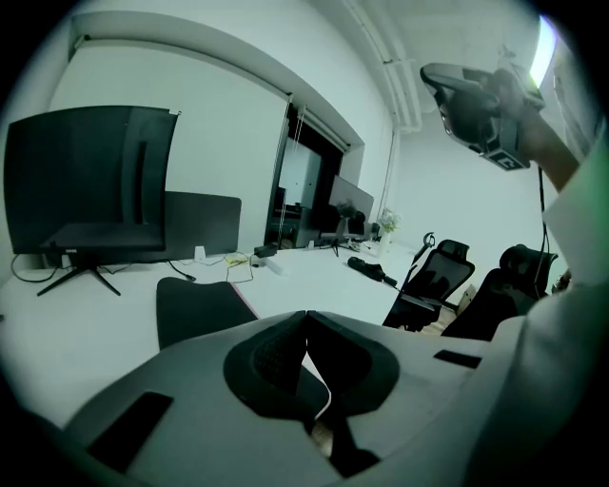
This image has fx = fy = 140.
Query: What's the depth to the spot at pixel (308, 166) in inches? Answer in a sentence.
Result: The camera depth at the spot at pixel (308, 166) is 49.5 inches.
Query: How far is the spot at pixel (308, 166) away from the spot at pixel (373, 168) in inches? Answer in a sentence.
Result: Between the spot at pixel (308, 166) and the spot at pixel (373, 168), the distance is 38.3 inches.
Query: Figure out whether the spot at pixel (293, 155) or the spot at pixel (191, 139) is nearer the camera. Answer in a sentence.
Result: The spot at pixel (191, 139) and the spot at pixel (293, 155) differ in depth, and the closer of them is the spot at pixel (191, 139).
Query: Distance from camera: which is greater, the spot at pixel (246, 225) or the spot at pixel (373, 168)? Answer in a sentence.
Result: Of the spot at pixel (246, 225) and the spot at pixel (373, 168), the one sitting further away is the spot at pixel (373, 168).
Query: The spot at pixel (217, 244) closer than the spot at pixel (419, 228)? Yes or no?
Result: Yes.
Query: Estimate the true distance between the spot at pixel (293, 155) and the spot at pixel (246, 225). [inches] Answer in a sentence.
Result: The real-world distance between the spot at pixel (293, 155) and the spot at pixel (246, 225) is approximately 27.9 inches.
